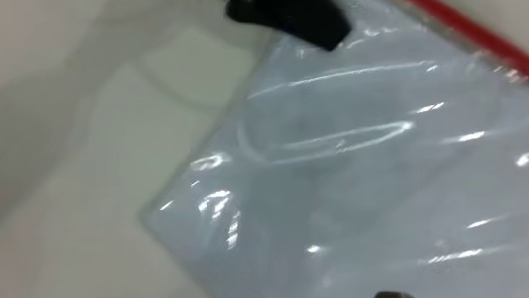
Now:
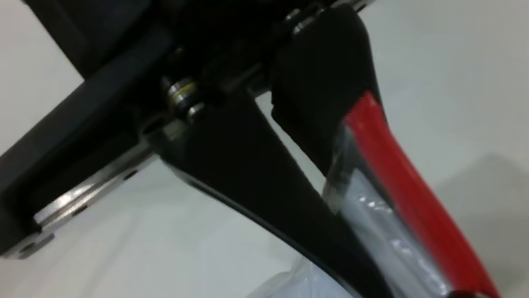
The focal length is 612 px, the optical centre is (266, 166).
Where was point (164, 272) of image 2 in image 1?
[191, 138]
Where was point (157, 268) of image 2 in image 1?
[186, 137]
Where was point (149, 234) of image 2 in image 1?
[168, 118]
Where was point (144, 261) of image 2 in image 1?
[173, 136]
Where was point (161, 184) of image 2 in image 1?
[159, 82]
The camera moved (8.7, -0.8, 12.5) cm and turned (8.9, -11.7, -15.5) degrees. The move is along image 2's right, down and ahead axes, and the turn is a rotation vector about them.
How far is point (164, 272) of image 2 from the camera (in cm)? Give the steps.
Match in image 1: (191, 138)
Lens distortion: small
Without the rotation = (191, 138) rotated by (-8.9, 11.7, 15.5) degrees = (312, 230)
Disparity in x = 312 - 164 = 148 px
Pixels from centre = 312 - 266 = 46 px
Depth = (focal length * move right - pixels from centre * move ahead) / disparity = (612 * 8.7 - 46 * 12.5) / 148 = (5324.4 - 575) / 148 = 4749.4 / 148 = 32.1 cm
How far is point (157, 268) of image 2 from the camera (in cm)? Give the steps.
Match in image 1: (186, 137)
Lens distortion: small
Without the rotation = (186, 137) rotated by (-8.9, 11.7, 15.5) degrees = (308, 228)
Disparity in x = 308 - 157 = 151 px
Pixels from centre = 308 - 266 = 42 px
Depth = (focal length * move right - pixels from centre * move ahead) / disparity = (612 * 8.7 - 42 * 12.5) / 151 = (5324.4 - 525) / 151 = 4799.4 / 151 = 31.8 cm
